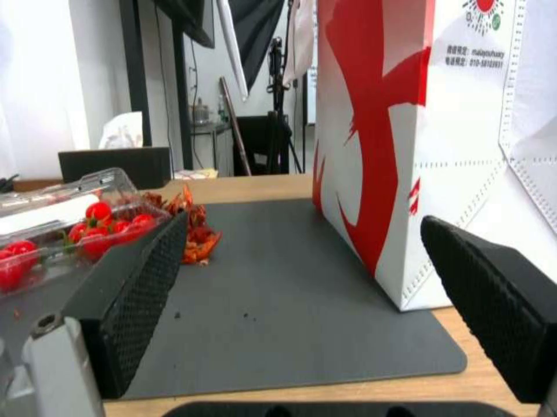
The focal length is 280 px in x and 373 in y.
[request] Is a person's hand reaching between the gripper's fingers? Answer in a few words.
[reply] No, no hand is there.
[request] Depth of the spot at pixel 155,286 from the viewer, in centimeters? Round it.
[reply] Approximately 9 cm.
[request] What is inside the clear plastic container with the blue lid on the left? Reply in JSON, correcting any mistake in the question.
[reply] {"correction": "The container has no blue lid; it is clear plastic.", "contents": "red tomatoes"}
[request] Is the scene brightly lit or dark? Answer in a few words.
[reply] Brightly lit.
